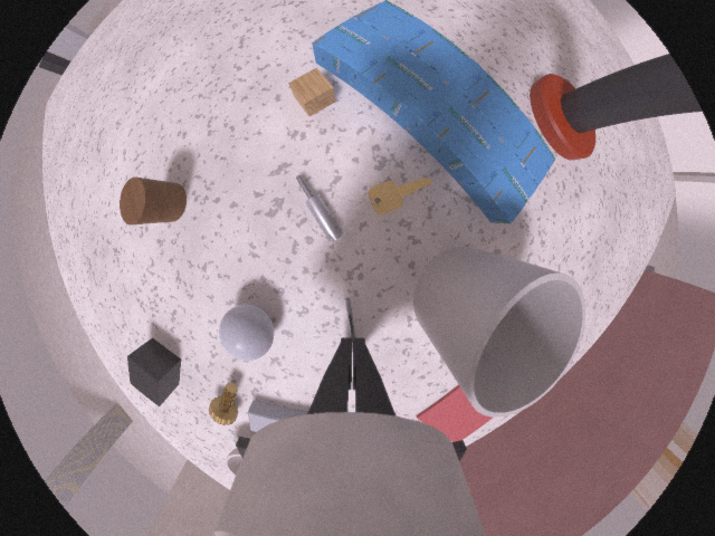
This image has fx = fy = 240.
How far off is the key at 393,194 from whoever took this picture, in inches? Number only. 5.9
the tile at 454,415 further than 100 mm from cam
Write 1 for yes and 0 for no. 1
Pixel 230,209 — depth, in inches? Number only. 5.9
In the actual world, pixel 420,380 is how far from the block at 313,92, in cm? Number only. 23.3
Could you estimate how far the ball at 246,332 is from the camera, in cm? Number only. 13.1
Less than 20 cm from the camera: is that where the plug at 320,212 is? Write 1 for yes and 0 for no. 1
